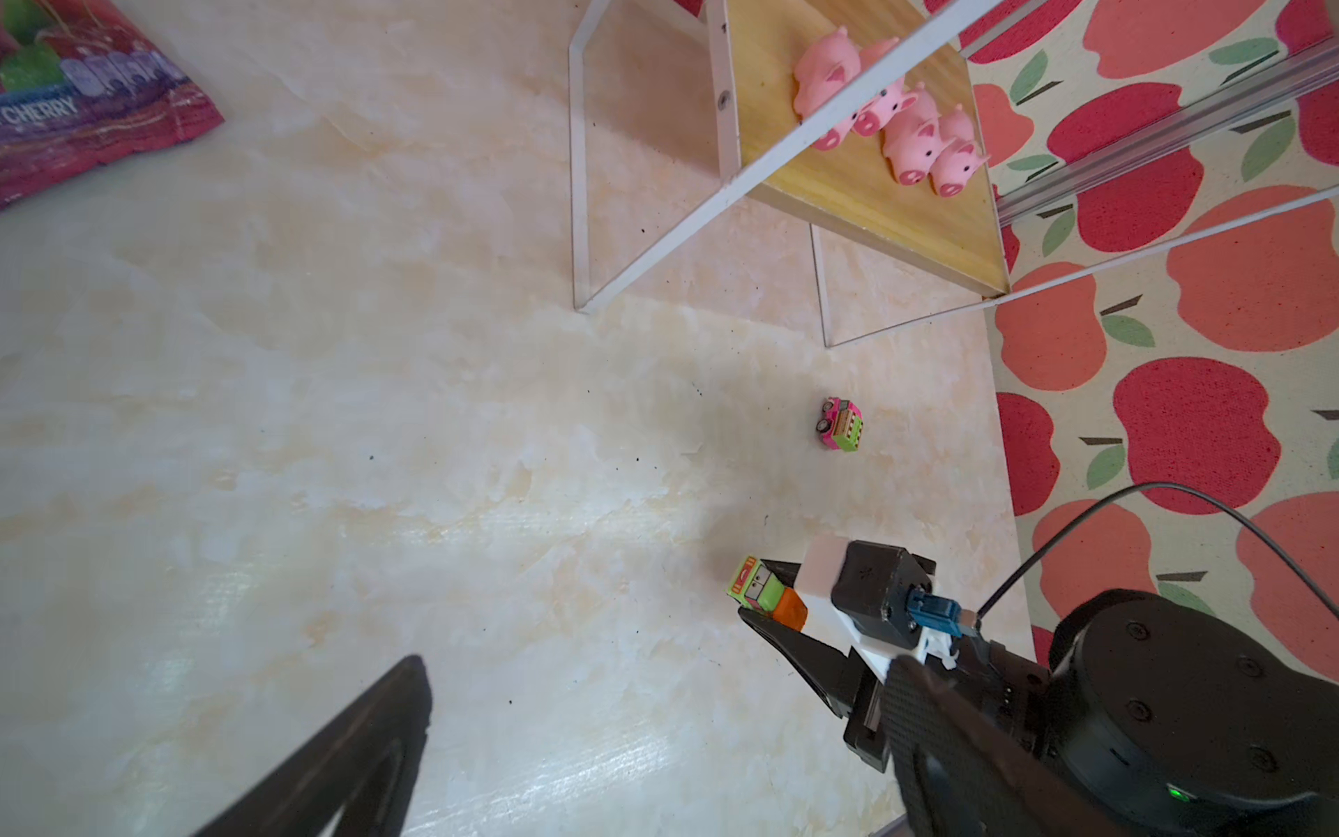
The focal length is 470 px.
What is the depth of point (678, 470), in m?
0.357
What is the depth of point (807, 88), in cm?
22.3
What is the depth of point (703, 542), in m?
0.359
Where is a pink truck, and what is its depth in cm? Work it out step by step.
Position in the image: (841, 425)
Edges: (834, 450), (846, 400)
Size in pixels = √((846 − 834)² + (450 − 400)²) = 51 px
True size ≈ 4.8 cm
Distance from the camera = focal length × true size ÷ size in pixels = 470 × 4.8 ÷ 51 = 44.2 cm
